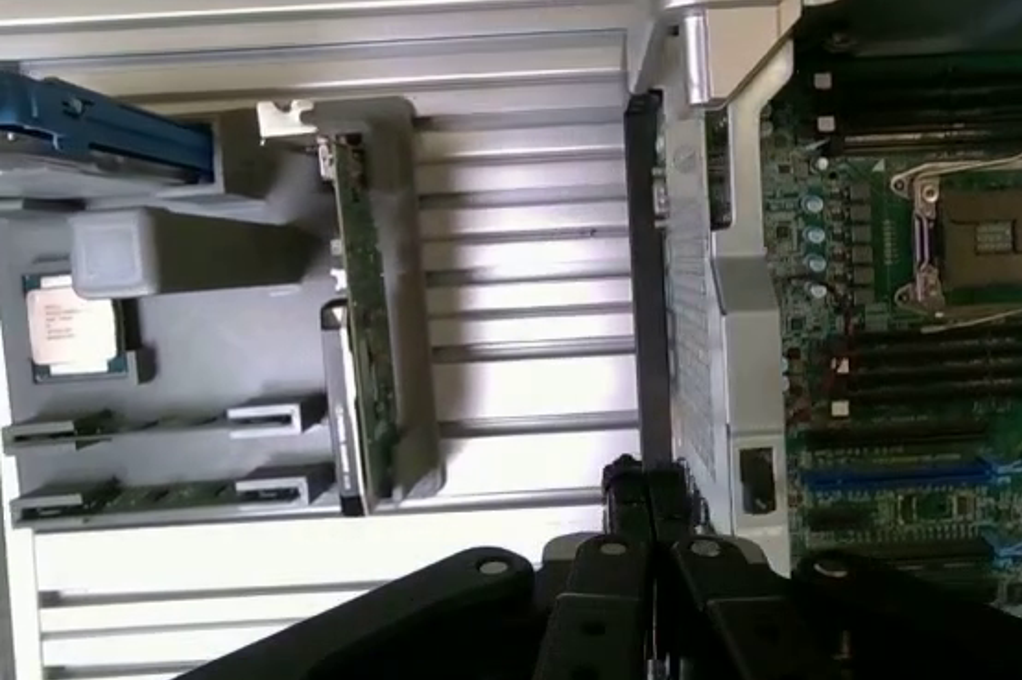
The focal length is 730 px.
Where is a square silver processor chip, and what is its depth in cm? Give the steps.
Location: (76, 336)
Endpoints: (70, 277), (77, 375)
Apparent span = sqrt((77 - 70)^2 + (375 - 277)^2) = 98 px
Actual span ≈ 4.8 cm
Depth = focal length * actual span / apparent span = 730 * 4.8 / 98 = 35.8 cm
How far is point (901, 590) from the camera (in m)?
0.10
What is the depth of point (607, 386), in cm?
37.6
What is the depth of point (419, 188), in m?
0.38
